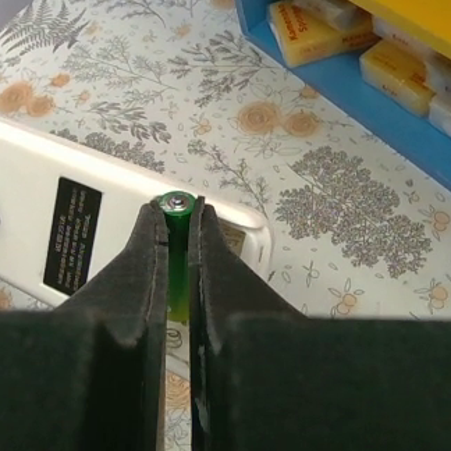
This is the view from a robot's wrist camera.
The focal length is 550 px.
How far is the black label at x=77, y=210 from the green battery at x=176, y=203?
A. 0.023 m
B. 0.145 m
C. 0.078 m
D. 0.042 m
D. 0.042 m
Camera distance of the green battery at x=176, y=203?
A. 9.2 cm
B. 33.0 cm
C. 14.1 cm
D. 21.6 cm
C. 14.1 cm
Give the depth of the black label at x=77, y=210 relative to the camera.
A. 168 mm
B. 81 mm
A. 168 mm
